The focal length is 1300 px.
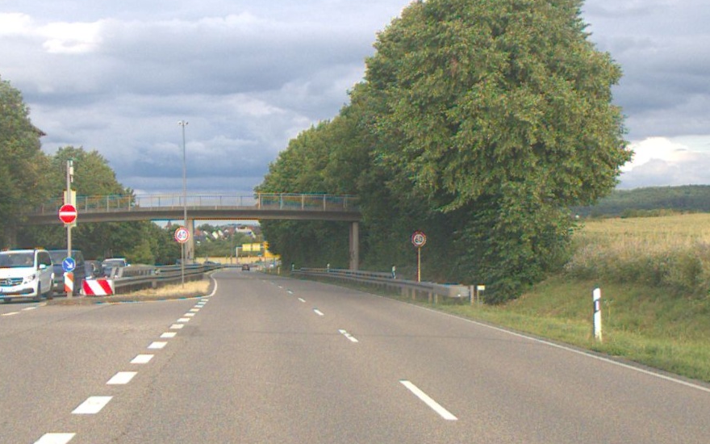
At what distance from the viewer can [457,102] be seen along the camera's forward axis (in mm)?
47298

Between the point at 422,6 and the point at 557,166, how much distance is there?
792 cm

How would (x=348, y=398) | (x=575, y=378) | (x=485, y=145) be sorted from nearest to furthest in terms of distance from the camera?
(x=348, y=398) < (x=575, y=378) < (x=485, y=145)

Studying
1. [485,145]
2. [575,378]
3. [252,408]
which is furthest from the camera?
[485,145]

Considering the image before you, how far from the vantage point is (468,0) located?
4813 centimetres

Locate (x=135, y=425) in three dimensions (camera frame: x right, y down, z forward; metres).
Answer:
(-2.01, 1.78, 11.84)

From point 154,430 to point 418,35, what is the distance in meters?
38.2

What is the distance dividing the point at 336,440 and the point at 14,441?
2.71m

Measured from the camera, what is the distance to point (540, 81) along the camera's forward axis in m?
48.8

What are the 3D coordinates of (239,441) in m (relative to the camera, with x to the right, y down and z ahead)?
(-0.97, 1.75, 10.82)

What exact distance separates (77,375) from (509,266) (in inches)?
1278

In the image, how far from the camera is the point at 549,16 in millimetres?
50421

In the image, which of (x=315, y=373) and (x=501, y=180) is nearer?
(x=315, y=373)

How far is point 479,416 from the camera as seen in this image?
1293 cm

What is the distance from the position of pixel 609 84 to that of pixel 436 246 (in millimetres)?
18811

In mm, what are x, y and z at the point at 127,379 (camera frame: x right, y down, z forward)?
(-2862, 1894, 16266)

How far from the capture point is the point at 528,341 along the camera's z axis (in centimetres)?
2511

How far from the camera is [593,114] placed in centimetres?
4859

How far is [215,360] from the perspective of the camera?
19.5 meters

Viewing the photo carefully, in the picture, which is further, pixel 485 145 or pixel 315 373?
pixel 485 145

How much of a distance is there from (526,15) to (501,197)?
6.56 m

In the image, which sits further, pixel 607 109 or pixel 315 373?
pixel 607 109

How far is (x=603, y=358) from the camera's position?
2080 centimetres
